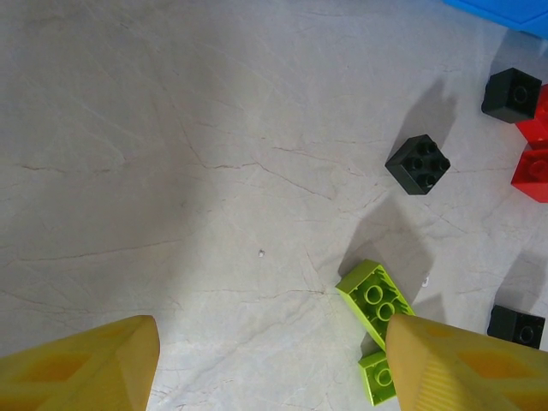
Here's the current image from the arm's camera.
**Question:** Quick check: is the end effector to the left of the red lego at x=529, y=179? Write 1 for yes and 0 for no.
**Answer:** 1

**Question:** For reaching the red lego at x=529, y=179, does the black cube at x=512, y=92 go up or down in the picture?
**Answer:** down

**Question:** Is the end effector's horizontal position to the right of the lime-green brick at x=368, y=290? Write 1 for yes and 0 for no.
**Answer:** 0

